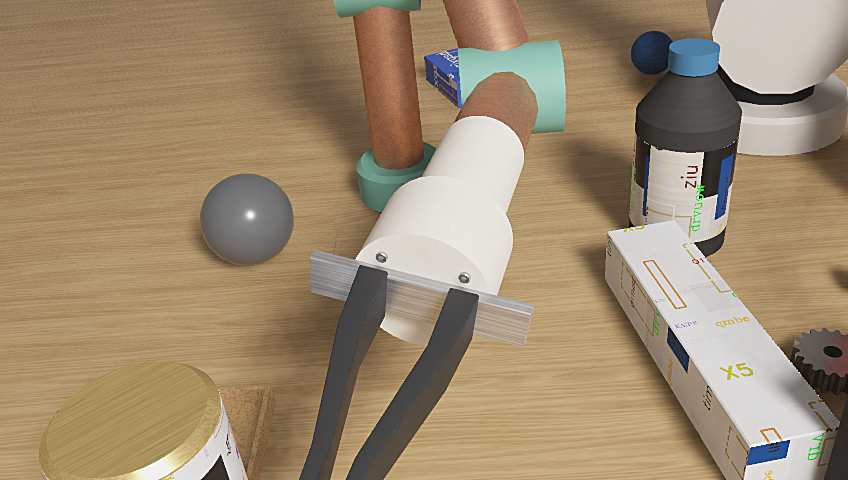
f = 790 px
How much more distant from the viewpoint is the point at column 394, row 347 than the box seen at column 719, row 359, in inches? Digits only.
3.5
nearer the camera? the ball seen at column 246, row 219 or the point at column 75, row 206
ball seen at column 246, row 219
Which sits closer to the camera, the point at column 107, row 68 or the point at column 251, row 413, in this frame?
point at column 251, row 413
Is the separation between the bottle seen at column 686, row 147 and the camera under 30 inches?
Yes.
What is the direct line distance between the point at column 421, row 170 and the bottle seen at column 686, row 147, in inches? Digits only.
7.9
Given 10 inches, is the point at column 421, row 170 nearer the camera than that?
No.
